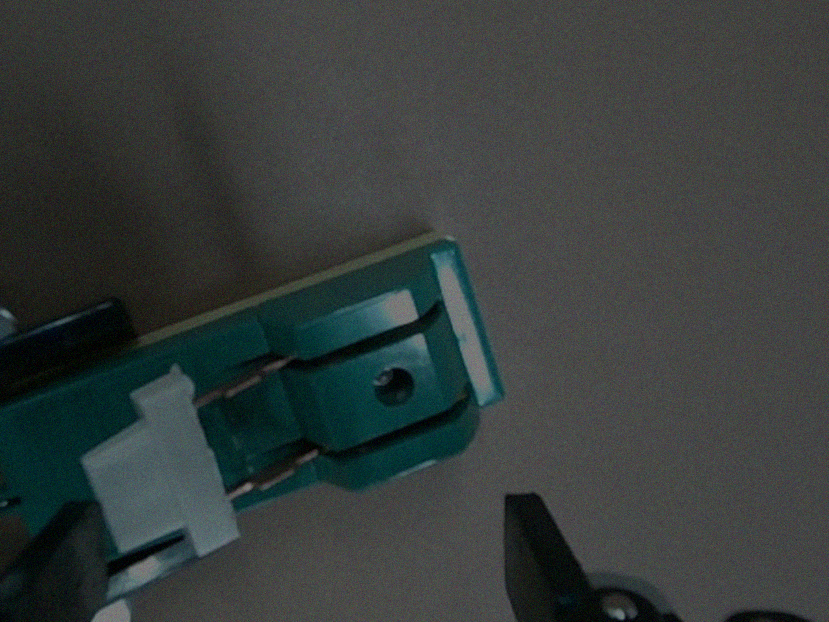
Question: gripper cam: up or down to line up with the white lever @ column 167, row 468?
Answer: up

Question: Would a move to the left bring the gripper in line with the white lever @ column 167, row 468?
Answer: yep

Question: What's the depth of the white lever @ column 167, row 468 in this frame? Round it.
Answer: 15 cm

